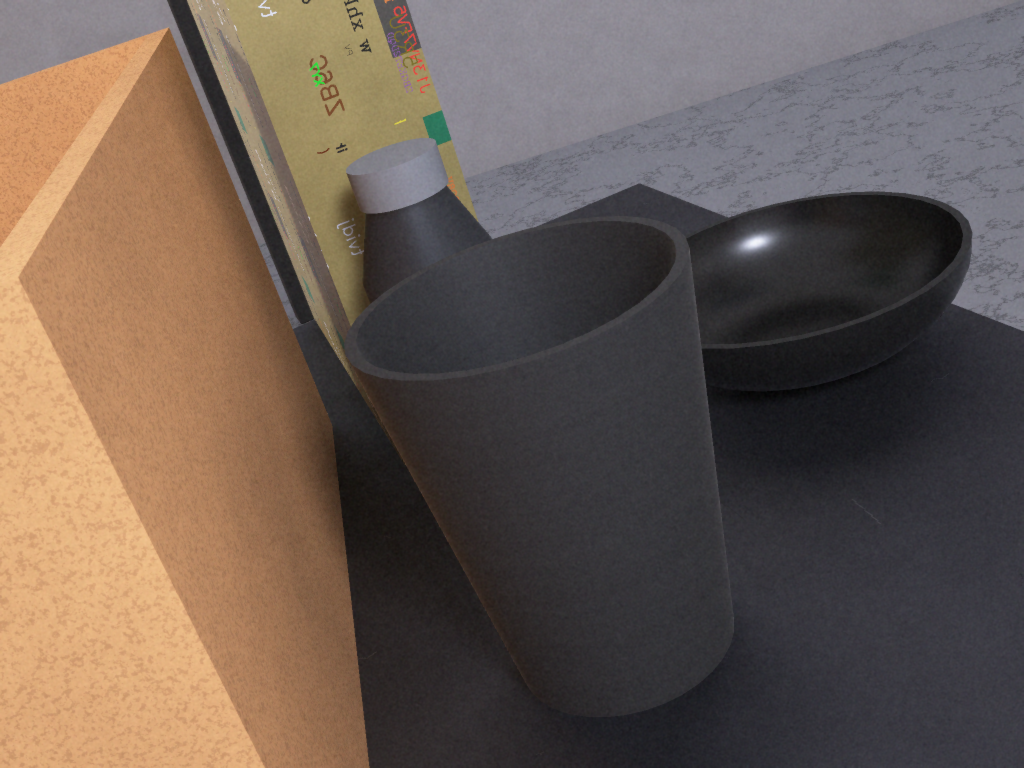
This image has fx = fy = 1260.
Operator: Could you estimate how far the cup seen at x=565, y=451 is from the camera? Reply in plain English.
Robot: Close to 27.3 cm.
Operator: How far from the camera would you say the bowl seen at x=823, y=285 is? Reply in plain English.
Robot: The bowl seen at x=823, y=285 sits about 49.0 cm away.
Operator: Let me know how far beyond pixel x=699, y=346 pixel x=309, y=391 sits along the viewing direction. Reply in plain English.
Robot: Around 19.3 cm, I think.
Operator: the camera and pixel x=474, y=67 more than 800 cm apart? (Y/N)
Robot: N
Operator: Please determine whether pixel x=411, y=427 is closer to the camera than pixel x=294, y=314. (Y/N)
Robot: Y
